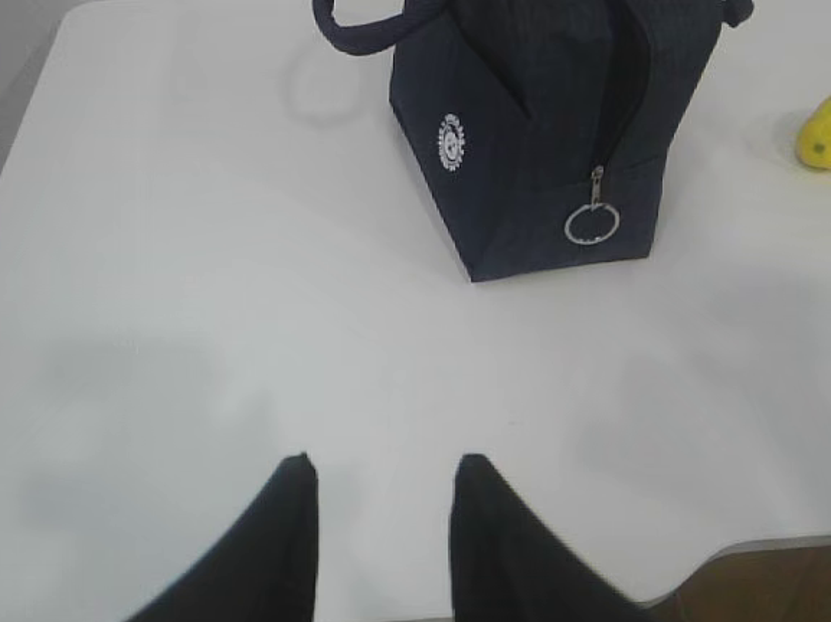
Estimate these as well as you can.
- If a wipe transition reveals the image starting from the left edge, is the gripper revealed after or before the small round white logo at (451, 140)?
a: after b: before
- b
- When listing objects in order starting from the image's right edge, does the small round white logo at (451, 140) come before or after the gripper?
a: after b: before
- b
